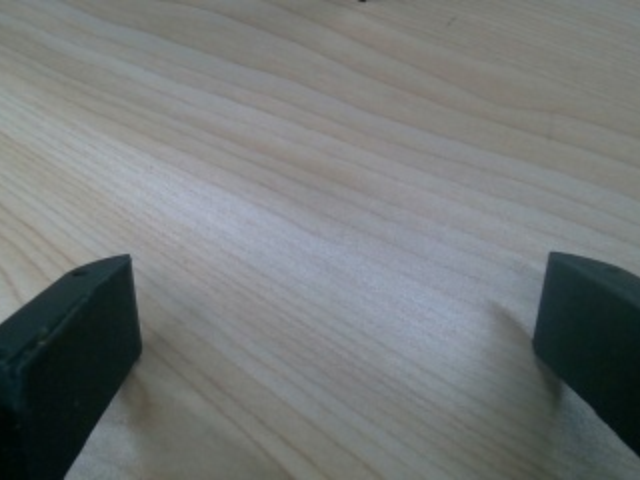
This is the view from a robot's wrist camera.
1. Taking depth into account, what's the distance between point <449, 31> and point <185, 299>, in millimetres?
144
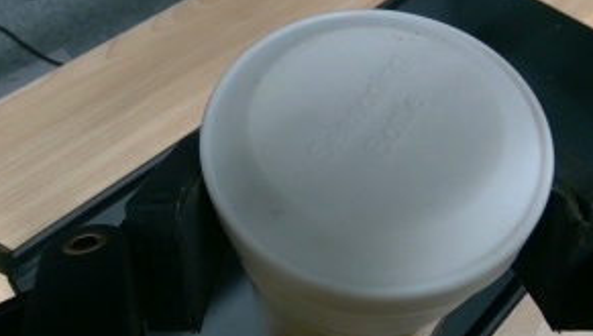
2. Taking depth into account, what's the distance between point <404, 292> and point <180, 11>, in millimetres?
384
